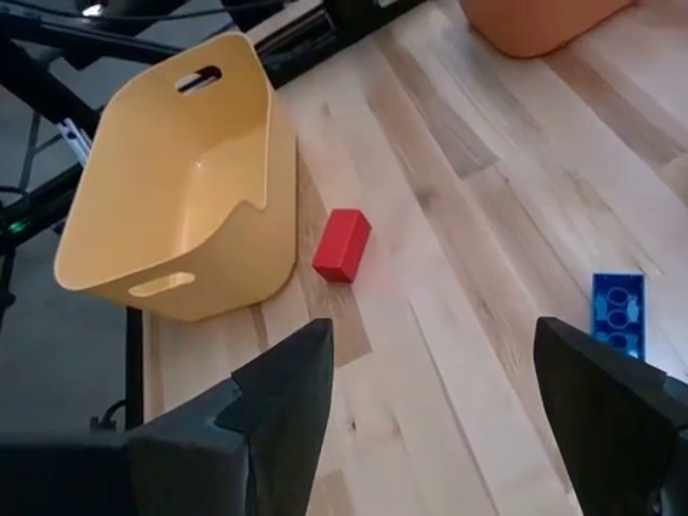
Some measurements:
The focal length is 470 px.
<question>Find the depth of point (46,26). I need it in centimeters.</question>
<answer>51.8 cm</answer>
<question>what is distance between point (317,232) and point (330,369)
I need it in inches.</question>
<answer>14.8 in</answer>
